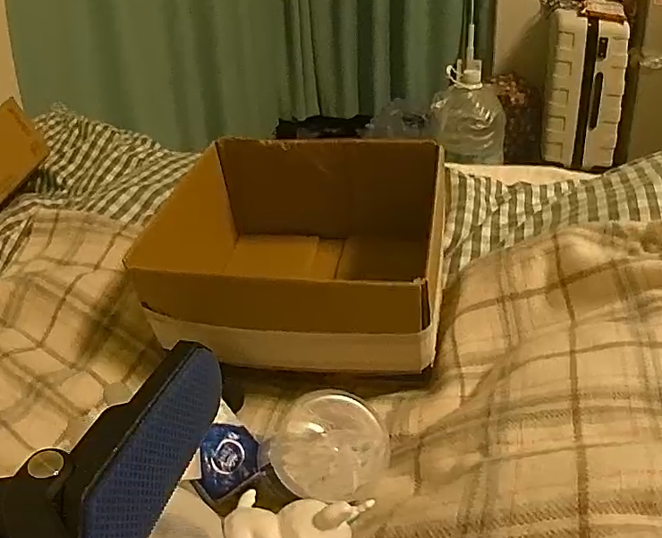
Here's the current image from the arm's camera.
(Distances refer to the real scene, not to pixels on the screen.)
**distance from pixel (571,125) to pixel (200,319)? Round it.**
Best guess: 1.82m.

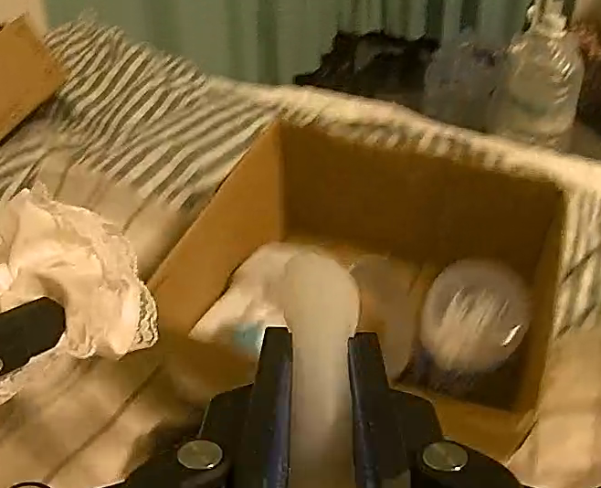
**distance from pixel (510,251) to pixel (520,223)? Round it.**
Best guess: 0.03m.

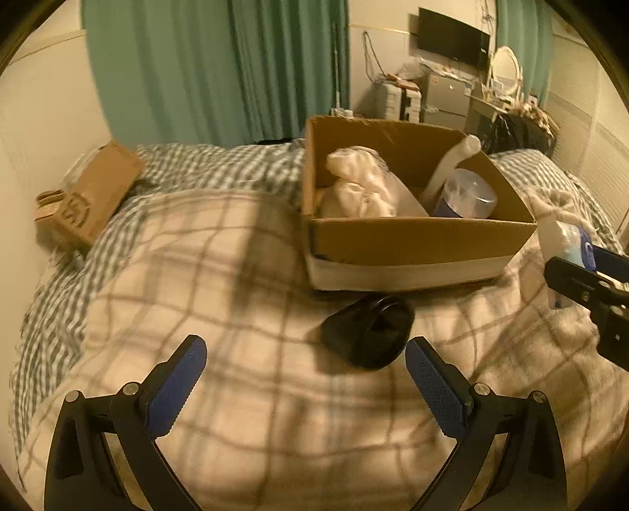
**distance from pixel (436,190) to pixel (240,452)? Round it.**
Best guess: 0.32m.

